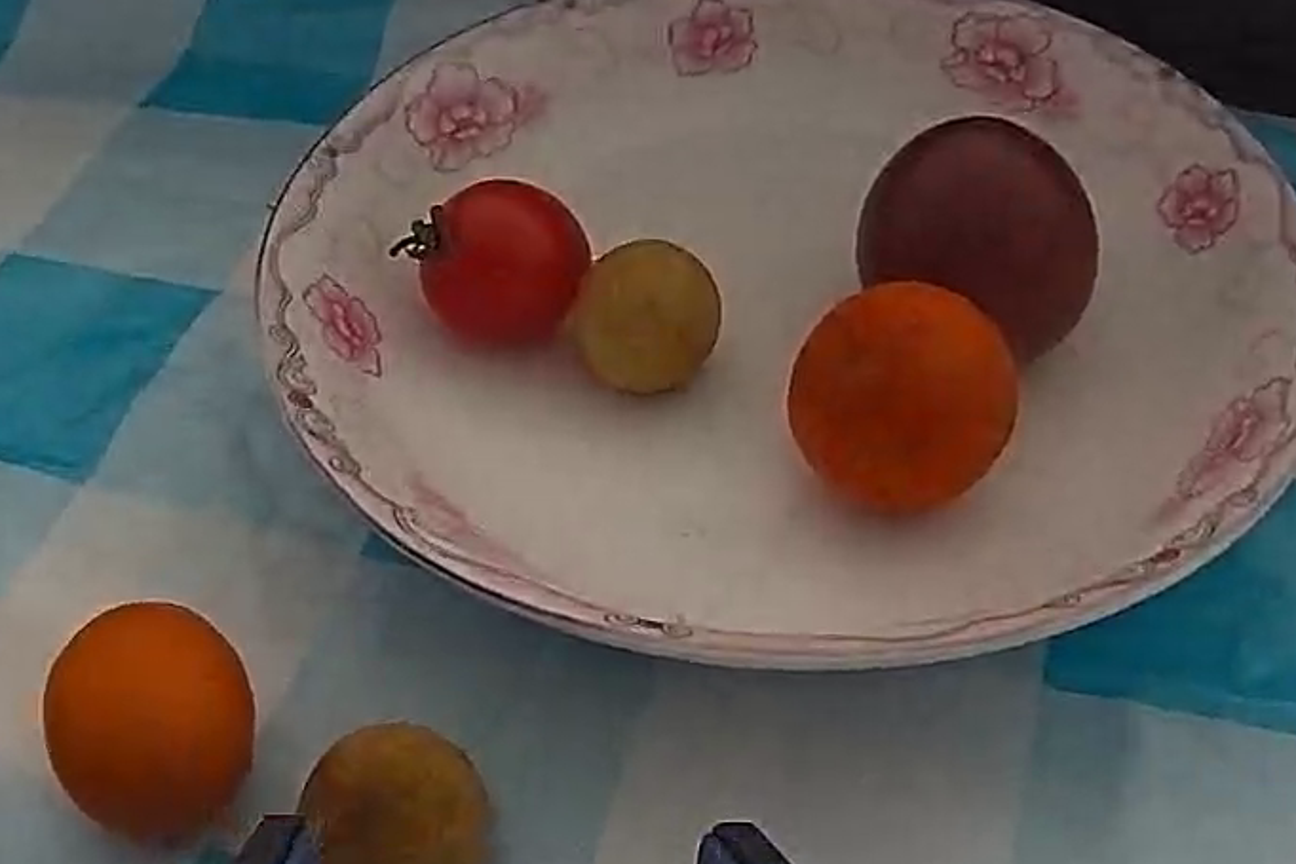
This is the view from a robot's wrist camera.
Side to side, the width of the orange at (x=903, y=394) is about 3.2 centimetres.
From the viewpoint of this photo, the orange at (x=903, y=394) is 19.2 centimetres away.
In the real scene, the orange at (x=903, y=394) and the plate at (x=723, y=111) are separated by 10.8 centimetres, point to point.
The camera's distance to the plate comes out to 27.7 centimetres.
